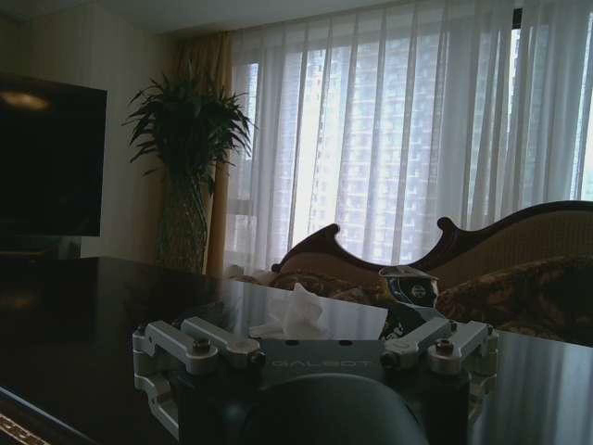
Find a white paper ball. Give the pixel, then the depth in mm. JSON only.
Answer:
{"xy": [296, 314], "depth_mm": 390}

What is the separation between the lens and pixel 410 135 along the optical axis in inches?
90.90

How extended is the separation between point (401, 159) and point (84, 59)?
219.5cm

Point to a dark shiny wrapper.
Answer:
(408, 288)

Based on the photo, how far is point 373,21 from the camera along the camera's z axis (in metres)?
2.408

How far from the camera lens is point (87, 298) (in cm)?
53.5

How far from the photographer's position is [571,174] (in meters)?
1.959

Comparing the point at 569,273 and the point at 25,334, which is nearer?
the point at 25,334

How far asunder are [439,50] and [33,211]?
2.654 m

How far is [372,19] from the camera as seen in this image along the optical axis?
2.414 m

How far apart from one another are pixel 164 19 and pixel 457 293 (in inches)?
101.90

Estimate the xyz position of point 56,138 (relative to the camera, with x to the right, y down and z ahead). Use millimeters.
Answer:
(-1427, -523, 2161)

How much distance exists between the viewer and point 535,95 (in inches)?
80.13

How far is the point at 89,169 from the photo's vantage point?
88.68 inches

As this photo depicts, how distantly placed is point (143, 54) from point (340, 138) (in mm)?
1638

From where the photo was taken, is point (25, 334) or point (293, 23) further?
point (293, 23)

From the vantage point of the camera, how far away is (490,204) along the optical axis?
6.961 feet

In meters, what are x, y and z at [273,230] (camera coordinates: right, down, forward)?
(-0.150, 0.039, 2.745)
